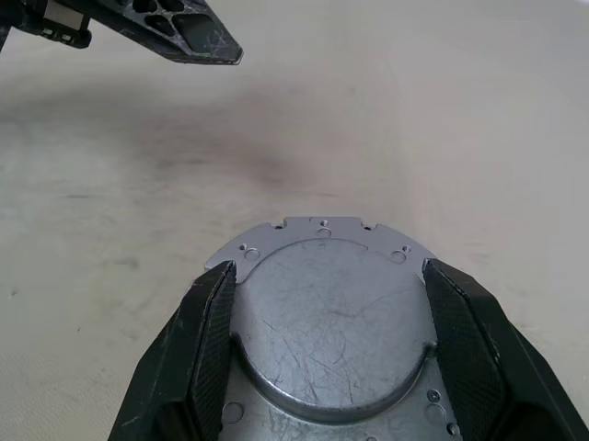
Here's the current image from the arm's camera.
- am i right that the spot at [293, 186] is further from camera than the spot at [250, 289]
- yes
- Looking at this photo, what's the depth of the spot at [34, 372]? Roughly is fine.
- 114mm
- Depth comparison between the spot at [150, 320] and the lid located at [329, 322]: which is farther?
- the spot at [150, 320]
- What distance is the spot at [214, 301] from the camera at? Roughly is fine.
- 83mm
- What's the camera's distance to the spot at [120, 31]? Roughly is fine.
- 124mm
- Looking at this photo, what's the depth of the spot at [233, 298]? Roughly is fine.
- 100mm
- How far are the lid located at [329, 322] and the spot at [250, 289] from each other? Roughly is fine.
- 24mm
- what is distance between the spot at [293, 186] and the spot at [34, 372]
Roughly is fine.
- 124mm
